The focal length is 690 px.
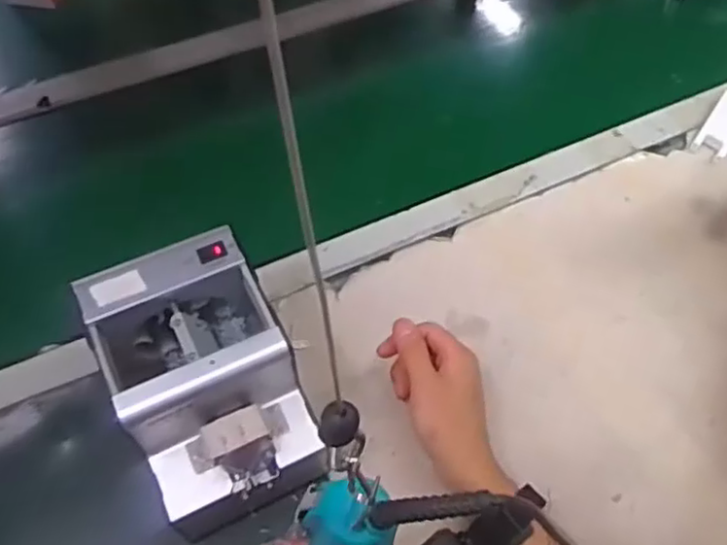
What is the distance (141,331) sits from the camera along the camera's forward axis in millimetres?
552

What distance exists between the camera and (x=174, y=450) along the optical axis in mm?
511

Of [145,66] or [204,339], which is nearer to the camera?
[204,339]

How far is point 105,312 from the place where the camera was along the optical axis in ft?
1.65

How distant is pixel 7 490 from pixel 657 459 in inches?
21.66

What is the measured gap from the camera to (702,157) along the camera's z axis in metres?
0.75

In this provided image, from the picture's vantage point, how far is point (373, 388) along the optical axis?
0.63 meters

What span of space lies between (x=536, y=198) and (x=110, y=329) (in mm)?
444

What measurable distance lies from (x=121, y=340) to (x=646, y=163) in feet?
1.87

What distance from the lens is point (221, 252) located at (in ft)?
1.72

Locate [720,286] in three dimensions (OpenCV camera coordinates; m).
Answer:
(0.356, 0.014, 0.671)

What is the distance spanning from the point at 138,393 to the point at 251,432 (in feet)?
0.28

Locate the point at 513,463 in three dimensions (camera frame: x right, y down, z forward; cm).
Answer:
(13.0, 16.5, 58.9)

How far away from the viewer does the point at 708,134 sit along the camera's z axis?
767 mm

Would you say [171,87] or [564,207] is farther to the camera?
[171,87]

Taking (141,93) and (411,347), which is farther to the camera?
(141,93)

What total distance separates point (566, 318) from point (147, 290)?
1.259 ft

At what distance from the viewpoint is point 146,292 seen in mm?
507

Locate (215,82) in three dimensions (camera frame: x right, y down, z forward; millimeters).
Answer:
(-233, -300, 1103)

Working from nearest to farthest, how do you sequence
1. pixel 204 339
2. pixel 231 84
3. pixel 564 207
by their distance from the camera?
pixel 204 339, pixel 564 207, pixel 231 84

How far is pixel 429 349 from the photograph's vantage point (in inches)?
22.31

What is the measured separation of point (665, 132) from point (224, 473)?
605 mm

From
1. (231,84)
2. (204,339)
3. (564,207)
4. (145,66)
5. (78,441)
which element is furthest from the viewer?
(231,84)
